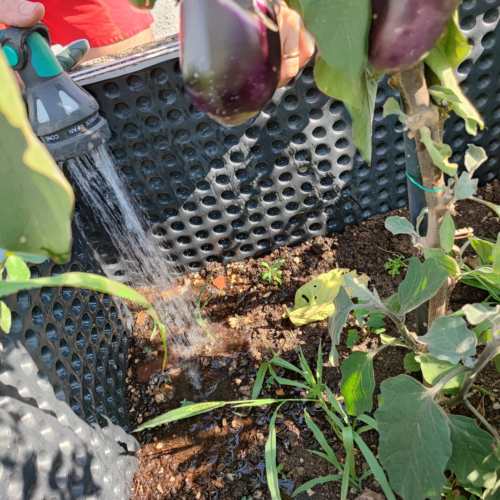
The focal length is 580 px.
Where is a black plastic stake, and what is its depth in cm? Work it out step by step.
Location: (415, 210)
Endpoints: (401, 98), (423, 334)
Size in pixels = √((423 - 401)² + (334 - 98)²) = 237 px
Real size ≈ 32.1 cm
Depth = focal length × real size / size in pixels = 580 × 32.1 / 237 = 78.6 cm
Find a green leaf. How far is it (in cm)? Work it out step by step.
Location: (351, 99)
Endpoints: (309, 0), (371, 159)
Size in pixels = √((371 - 309)² + (159 - 0)²) = 171 px
Real size ≈ 16.0 cm
Depth = focal length × real size / size in pixels = 580 × 16.0 / 171 = 54.3 cm
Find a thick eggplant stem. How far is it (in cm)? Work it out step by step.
Location: (427, 169)
Endpoints: (415, 67), (445, 313)
Size in pixels = √((445 - 415)² + (313 - 67)²) = 248 px
Real size ≈ 28.7 cm
Depth = focal length × real size / size in pixels = 580 × 28.7 / 248 = 67.1 cm
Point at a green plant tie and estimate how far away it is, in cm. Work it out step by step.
Location: (421, 185)
Endpoints: (404, 172), (440, 192)
Size in pixels = √((440 - 404)² + (192 - 172)²) = 41 px
Real size ≈ 5.2 cm
Depth = focal length × real size / size in pixels = 580 × 5.2 / 41 = 73.6 cm
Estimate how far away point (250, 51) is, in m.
0.527
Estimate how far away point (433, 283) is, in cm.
77.9
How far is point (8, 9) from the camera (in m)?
1.002
